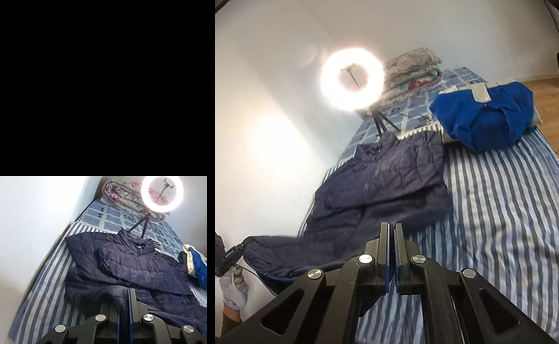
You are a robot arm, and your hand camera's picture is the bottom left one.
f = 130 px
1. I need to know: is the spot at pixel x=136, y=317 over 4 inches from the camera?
no
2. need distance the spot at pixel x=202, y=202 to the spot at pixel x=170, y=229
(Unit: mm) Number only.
804
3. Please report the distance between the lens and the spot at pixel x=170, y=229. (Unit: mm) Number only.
1412
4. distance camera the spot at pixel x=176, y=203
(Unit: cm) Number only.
60.3
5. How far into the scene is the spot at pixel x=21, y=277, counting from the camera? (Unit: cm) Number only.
27.2
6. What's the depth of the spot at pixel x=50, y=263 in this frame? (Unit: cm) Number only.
41.1
